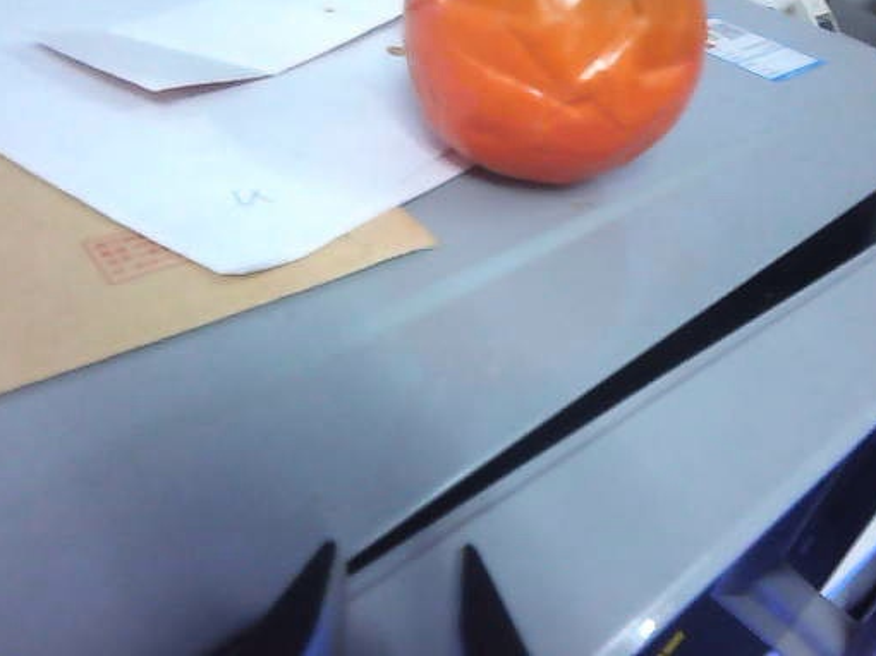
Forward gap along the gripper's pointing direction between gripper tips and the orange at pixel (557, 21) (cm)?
10.3
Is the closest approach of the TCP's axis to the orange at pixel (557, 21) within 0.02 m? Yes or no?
no
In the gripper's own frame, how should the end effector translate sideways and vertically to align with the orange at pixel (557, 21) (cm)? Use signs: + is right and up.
2.6, 4.1
